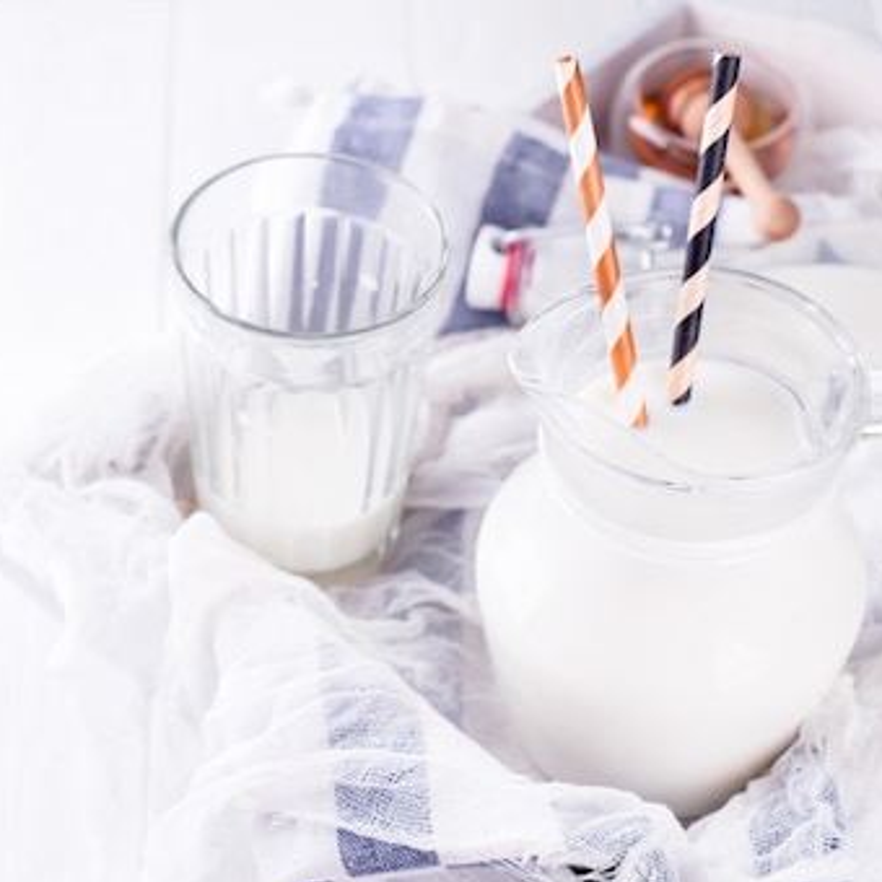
Say how far the glass pitcher of milk at (693, 538) is from the orange striped paper straw at (600, 239). (Unit: cm) Leave out the unit.
9.7
distance camera the orange striped paper straw at (600, 239)
(Unit: cm) Leave out the unit.
96.5
